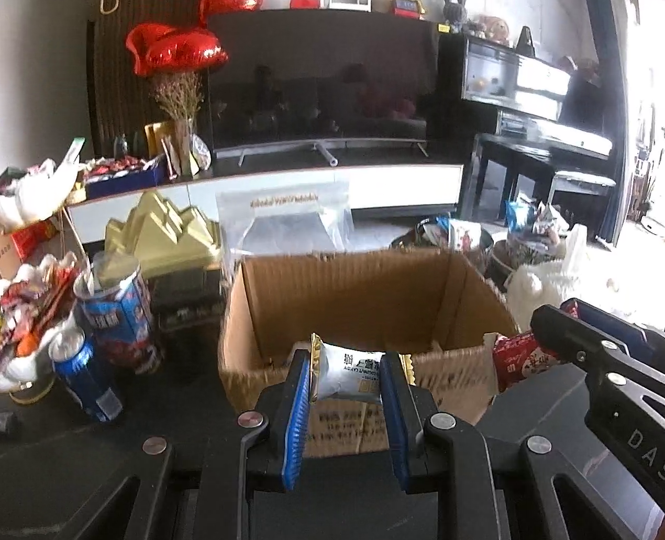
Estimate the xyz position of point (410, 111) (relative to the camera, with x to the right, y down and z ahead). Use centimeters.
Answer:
(41.3, -86.0, 154.9)

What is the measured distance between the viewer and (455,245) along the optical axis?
1.694 ft

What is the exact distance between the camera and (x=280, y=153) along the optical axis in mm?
1535

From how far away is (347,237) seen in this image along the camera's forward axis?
0.525 metres

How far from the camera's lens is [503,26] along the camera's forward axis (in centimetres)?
131.8

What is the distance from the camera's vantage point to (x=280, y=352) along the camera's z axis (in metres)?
0.382

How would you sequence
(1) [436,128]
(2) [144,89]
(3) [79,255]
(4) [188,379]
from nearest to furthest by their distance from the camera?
(4) [188,379] → (3) [79,255] → (2) [144,89] → (1) [436,128]

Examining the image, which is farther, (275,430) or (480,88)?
(480,88)

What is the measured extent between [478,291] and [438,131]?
1.635m

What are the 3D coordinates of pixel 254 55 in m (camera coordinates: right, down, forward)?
(-0.376, -1.009, 1.235)

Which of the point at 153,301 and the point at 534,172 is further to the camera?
the point at 534,172

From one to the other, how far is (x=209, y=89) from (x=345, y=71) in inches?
26.02

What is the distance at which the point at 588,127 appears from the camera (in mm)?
1606

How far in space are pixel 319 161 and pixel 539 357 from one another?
139.2 centimetres

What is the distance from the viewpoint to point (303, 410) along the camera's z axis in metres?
0.091

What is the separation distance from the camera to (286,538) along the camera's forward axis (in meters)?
0.209

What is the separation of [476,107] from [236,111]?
1.162 m

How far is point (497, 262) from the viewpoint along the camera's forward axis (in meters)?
0.577

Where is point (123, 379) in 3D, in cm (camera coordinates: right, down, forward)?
(-28.2, 14.4, 34.8)

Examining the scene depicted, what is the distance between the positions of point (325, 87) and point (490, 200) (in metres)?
1.315

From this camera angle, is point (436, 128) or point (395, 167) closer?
point (395, 167)

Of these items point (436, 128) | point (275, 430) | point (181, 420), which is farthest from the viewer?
point (436, 128)

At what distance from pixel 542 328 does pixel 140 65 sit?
1.700 m
